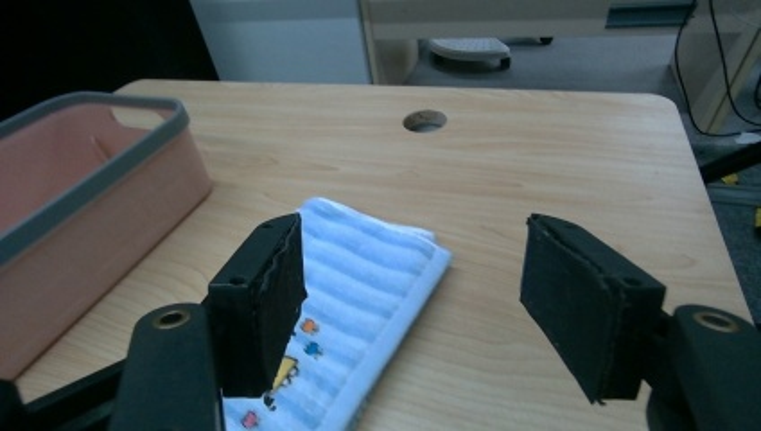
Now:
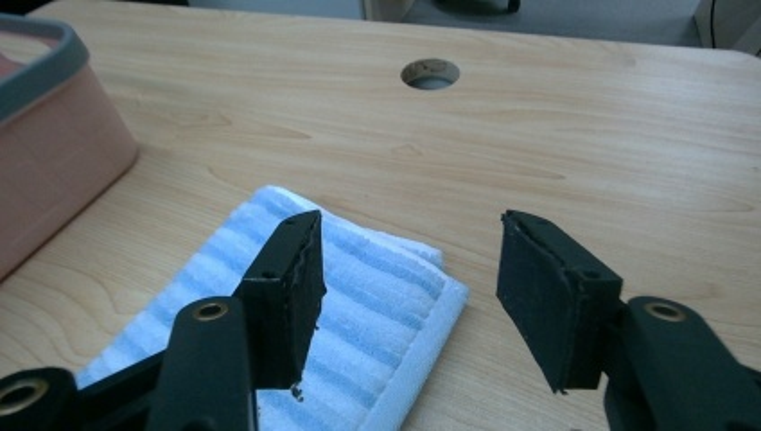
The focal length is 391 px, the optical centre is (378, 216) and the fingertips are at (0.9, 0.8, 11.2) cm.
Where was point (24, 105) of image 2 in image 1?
[153, 153]
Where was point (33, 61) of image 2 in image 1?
[156, 127]
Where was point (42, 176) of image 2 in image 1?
[157, 200]
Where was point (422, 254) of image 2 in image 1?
[420, 233]
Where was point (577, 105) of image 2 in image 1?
[533, 136]
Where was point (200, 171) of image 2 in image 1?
[258, 195]
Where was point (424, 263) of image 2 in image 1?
[421, 238]
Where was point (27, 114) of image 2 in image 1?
[154, 159]
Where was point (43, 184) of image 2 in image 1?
[157, 205]
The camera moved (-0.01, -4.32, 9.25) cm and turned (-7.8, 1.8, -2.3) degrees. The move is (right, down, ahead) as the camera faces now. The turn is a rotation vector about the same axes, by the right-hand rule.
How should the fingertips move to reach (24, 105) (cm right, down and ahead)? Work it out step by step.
Same point in image 1: (153, 153)
Lens distortion: small
With the camera's turn undone = (153, 153) rotated by (7.8, -1.8, 2.3) degrees = (132, 85)
Disparity in x = 132 − 24 = 108 px
Pixels from centre = 132 − 378 = -246 px
Depth = (focal length × move right − pixels from centre × move ahead) ÷ disparity = (391 × (-0.01) − (-246) × 9.25) ÷ 108 = (-3.91 − (-2275.5)) ÷ 108 = 2271.59 ÷ 108 = 21.0 cm
Right of the camera ≈ -19.2 cm
Down from the camera ≈ -6.1 cm
From the fingertips = (right, down, depth) − fingertips = (-19.2, -6.1, 21.0) − (0.9, 0.8, 11.2) = (-20.1, -6.9, 9.8) cm
Would closing now pinch that exact spot? no
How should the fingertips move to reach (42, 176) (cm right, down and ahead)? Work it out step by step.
Same point in image 1: (157, 200)
Lens distortion: small
With the camera's turn undone = (157, 200) rotated by (7.8, -1.8, 2.3) degrees = (139, 136)
Disparity in x = 139 − 42 = 97 px
Pixels from centre = 139 − 378 = -239 px
Depth = (focal length × move right − pixels from centre × move ahead) ÷ disparity = (391 × (-0.01) − (-239) × 9.25) ÷ 97 = (-3.91 − (-2210.75)) ÷ 97 = 2206.84 ÷ 97 = 22.8 cm
Right of the camera ≈ -19.9 cm
Down from the camera ≈ -2.3 cm
From the fingertips = (right, down, depth) − fingertips = (-19.9, -2.3, 22.8) − (0.9, 0.8, 11.2) = (-20.8, -3.1, 11.6) cm
Would closing now pinch that exact spot? no
